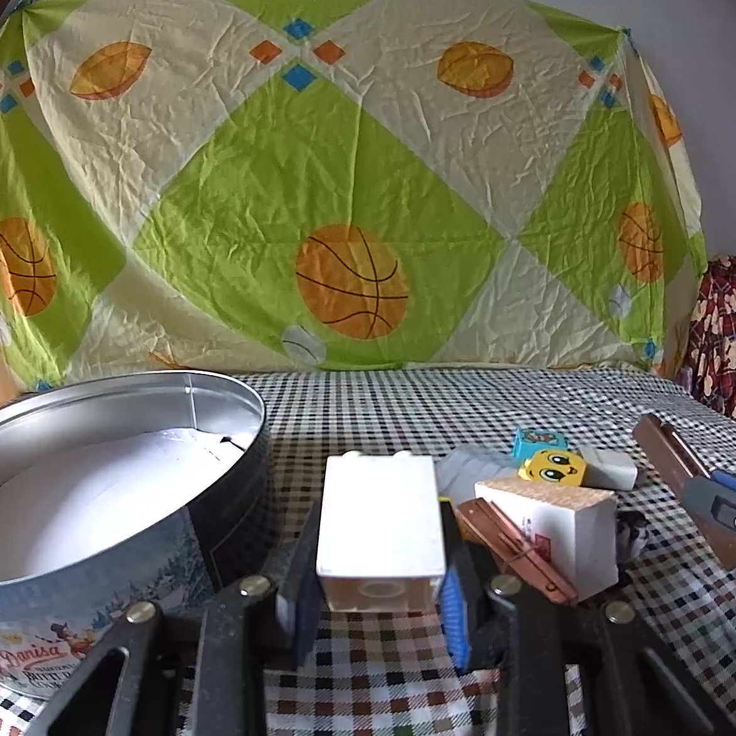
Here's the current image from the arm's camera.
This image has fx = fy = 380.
**Question:** Which has more distance from the camera: the white block near (609, 470) or the white box near (383, 560)?
**Answer:** the white block

**Question:** What's the actual width across the white box near (383, 560)?
**Answer:** 31 mm

**Question:** Could you tell me how far apart the white block near (609, 470) and the white box near (383, 560) really are?
**Answer:** 242 mm

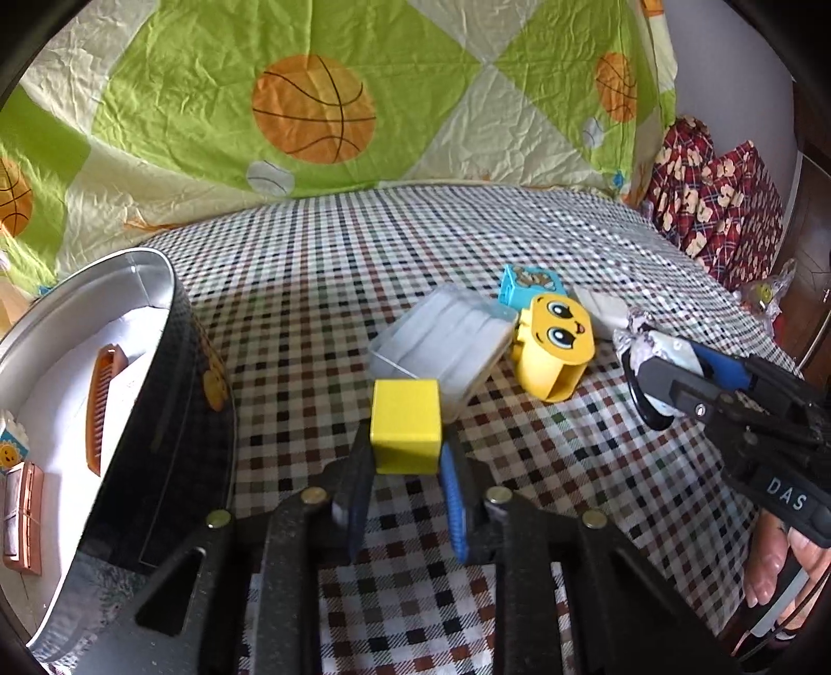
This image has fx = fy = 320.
**Question:** Which has more distance from the camera: the blue bear block near (523, 282) or the yellow smiley block near (552, 352)?
**Answer:** the blue bear block

**Question:** What's the actual width across the yellow cube near (405, 427)?
**Answer:** 24 mm

**Question:** Could you tell me how far apart the yellow cube near (405, 427) and the blue bear block near (523, 282) really are?
**Answer:** 131 mm

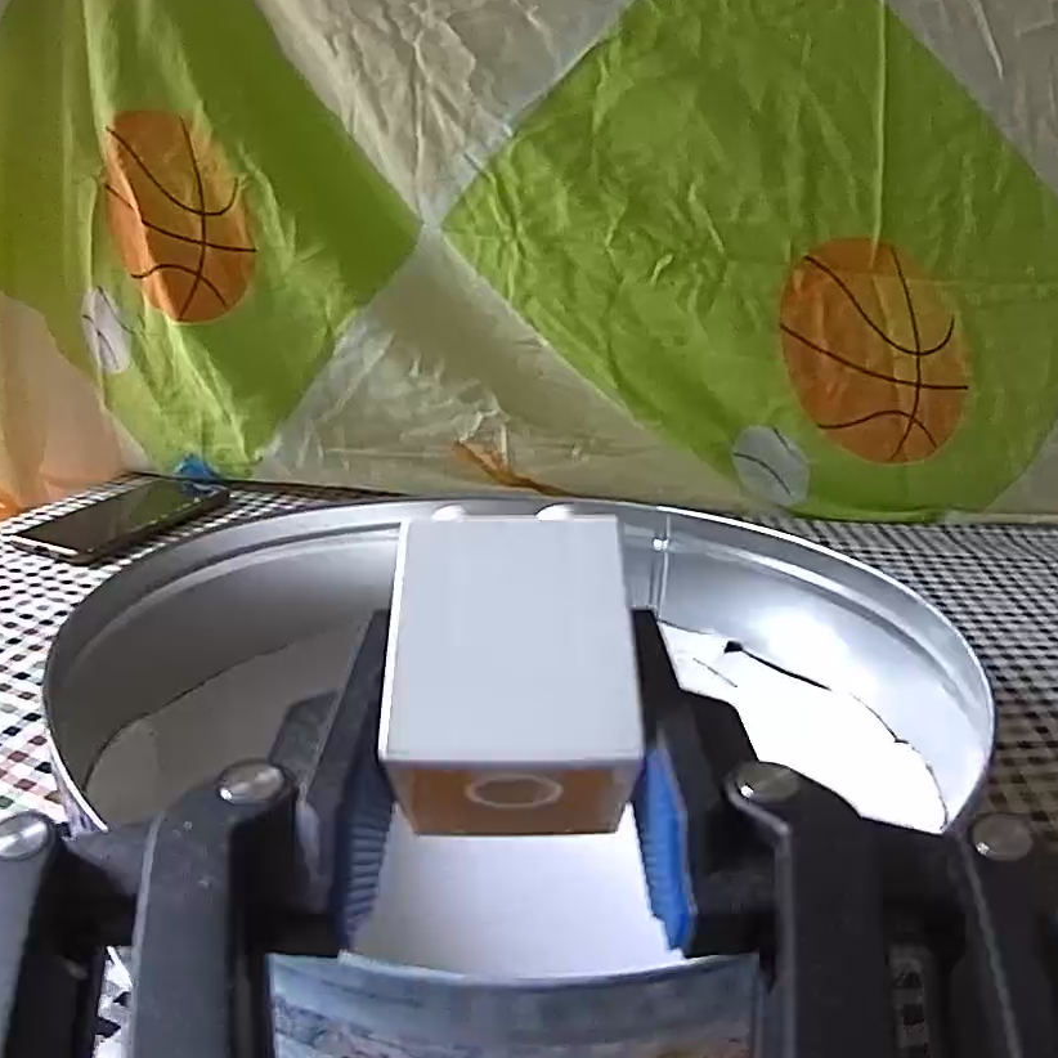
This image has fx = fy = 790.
**Question:** Which has more distance from the camera: the dark phone near (143, 510) or the white block near (507, 684)?
**Answer:** the dark phone

**Question:** What's the actual width across the white block near (507, 684)?
**Answer:** 31 mm

**Question:** Could you tell me how far apart the white block near (507, 684) and the dark phone near (143, 510) really are?
**Answer:** 470 mm

